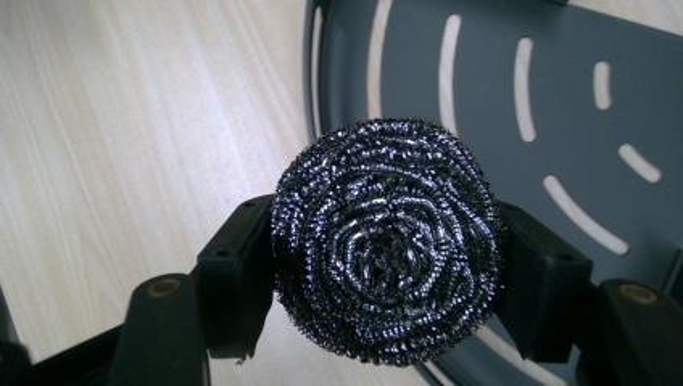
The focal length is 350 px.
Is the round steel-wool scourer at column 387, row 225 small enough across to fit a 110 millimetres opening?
yes
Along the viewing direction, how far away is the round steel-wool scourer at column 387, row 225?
65 millimetres
